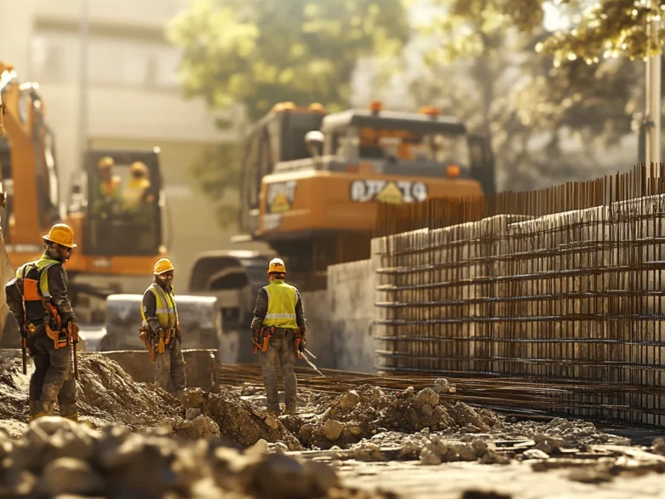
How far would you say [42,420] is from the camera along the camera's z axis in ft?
24.3

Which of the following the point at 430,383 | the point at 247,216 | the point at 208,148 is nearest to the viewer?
the point at 430,383

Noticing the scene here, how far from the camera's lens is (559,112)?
35.5m

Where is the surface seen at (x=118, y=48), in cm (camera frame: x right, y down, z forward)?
(-919, -866, 5342)

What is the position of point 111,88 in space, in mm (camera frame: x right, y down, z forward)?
(-9102, -6625, 51267)

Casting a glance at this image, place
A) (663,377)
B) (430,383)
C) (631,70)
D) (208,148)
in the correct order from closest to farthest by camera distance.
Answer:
(663,377), (430,383), (631,70), (208,148)

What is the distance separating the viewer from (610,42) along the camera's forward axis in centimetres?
1629

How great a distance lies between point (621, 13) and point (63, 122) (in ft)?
121

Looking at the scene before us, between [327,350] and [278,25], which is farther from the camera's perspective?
[278,25]

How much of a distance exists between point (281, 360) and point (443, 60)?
11.4 meters

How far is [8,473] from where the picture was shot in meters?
6.09

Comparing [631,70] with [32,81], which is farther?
[32,81]

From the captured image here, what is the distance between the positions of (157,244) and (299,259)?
3.98 m

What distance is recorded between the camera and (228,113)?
1843 inches

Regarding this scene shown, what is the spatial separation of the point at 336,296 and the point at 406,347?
3.11 m

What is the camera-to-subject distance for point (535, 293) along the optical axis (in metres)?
13.0

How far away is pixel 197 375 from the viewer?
15.6m

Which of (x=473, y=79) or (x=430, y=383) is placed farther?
(x=473, y=79)

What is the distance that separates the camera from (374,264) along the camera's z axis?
17421 millimetres

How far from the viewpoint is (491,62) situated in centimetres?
4870

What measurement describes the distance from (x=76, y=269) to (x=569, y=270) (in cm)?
1324

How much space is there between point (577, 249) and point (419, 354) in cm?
427

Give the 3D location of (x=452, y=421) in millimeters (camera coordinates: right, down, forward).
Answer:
(1113, 1598, 11506)
